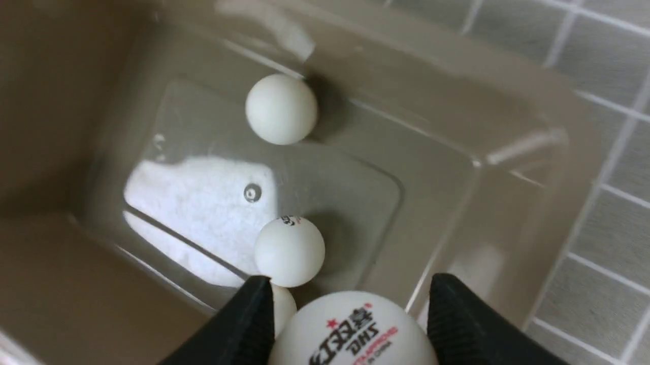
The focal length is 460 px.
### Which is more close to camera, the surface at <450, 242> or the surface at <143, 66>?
surface at <450, 242>

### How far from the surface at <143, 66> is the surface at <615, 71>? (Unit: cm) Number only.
27.7

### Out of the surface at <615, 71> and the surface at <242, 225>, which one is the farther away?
surface at <242, 225>

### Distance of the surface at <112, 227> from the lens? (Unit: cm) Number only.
31.0

